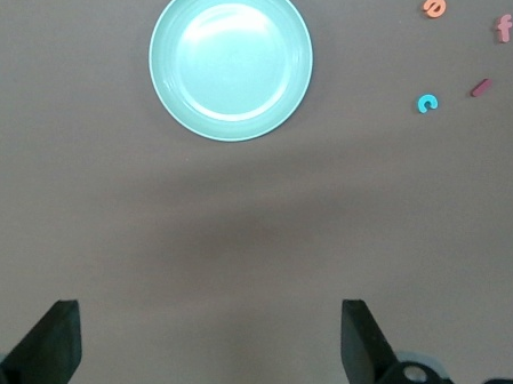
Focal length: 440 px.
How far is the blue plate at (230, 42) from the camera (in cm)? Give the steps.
True size ≈ 19.7 cm
Opposite edges: (150, 58), (312, 58)
Apparent size = 312 − 150 = 162 px
Distance = focal length × true size ÷ apparent size = 440 × 19.7 ÷ 162 = 53.5 cm
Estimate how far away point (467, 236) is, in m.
0.60
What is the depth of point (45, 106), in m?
0.57
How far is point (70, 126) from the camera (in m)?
0.57
